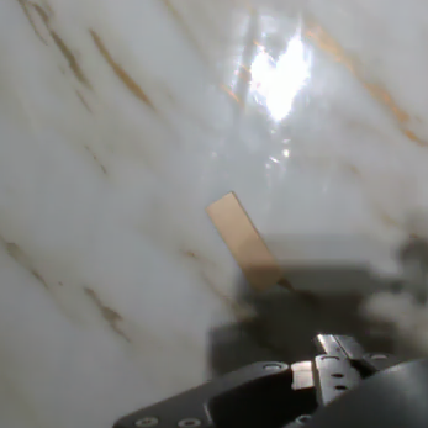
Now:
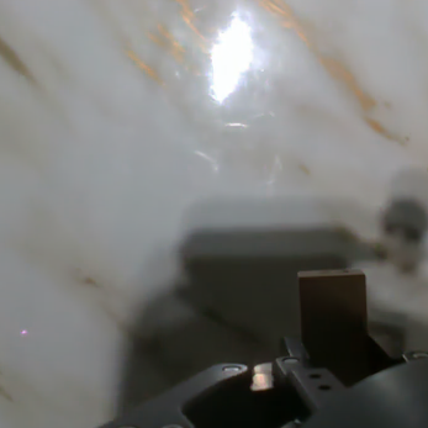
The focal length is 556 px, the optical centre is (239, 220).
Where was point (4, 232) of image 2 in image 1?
[128, 217]
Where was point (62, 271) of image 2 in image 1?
[169, 247]
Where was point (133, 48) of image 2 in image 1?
[224, 81]
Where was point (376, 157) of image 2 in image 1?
[410, 159]
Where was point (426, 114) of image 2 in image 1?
out of view
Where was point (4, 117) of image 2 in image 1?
[130, 133]
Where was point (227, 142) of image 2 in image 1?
[293, 149]
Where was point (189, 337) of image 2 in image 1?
[263, 298]
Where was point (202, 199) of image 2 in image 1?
[274, 192]
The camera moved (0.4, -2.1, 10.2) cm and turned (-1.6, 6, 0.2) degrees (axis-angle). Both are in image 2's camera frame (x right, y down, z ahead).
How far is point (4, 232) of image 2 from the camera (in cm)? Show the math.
Same point in image 1: (128, 217)
Lens distortion: small
Without the rotation = (128, 217) rotated by (1.6, -6, -0.2) degrees = (66, 202)
Parallax in x = 66 − 4 = 62 px
Pixels from centre = 66 − 239 = -173 px
Depth = (focal length × move right − pixels from centre × move ahead) / parallax = (556 × 0.4 − (-173) × 10.2) / 62 = (222.4 − (-1764.6)) / 62 = 1987 / 62 = 32.0 cm
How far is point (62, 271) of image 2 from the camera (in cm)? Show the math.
Same point in image 1: (169, 247)
Lens distortion: small
Without the rotation = (169, 247) rotated by (1.6, -6, -0.2) degrees = (109, 232)
Parallax in x = 109 − 62 = 47 px
Pixels from centre = 109 − 239 = -130 px
Depth = (focal length × move right − pixels from centre × move ahead) / parallax = (556 × 0.4 − (-130) × 10.2) / 47 = (222.4 − (-1326)) / 47 = 1548.4 / 47 = 32.9 cm
